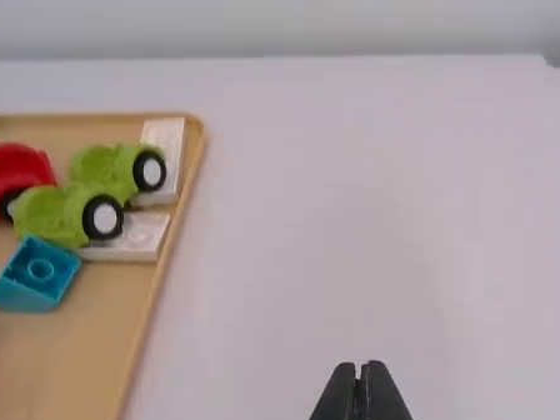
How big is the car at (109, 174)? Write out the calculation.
Physical span: about 6.3 cm
Endpoints: (70, 177), (165, 172)
Span in the image = sqrt((165 - 70)^2 + (177 - 172)^2) = 95 px
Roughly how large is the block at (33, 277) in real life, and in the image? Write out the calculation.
Physical span: about 4.1 cm
Endpoints: (14, 312), (52, 245)
Span in the image = sqrt((52 - 14)^2 + (312 - 245)^2) = 77 px
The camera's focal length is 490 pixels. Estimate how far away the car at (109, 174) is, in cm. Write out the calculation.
Depth = focal length * physical span / span in the image = 490 * 6.3 / 95 = 32.5 cm
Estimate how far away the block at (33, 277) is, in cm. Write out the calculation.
Depth = focal length * physical span / span in the image = 490 * 4.1 / 77 = 26.1 cm
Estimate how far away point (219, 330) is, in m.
0.271
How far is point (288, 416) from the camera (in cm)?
23.6
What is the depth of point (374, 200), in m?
0.349
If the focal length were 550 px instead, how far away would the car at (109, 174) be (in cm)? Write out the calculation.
Depth = focal length * physical span / span in the image = 550 * 6.3 / 95 = 36.5 cm
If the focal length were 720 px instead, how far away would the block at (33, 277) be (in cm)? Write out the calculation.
Depth = focal length * physical span / span in the image = 720 * 4.1 / 77 = 38.3 cm
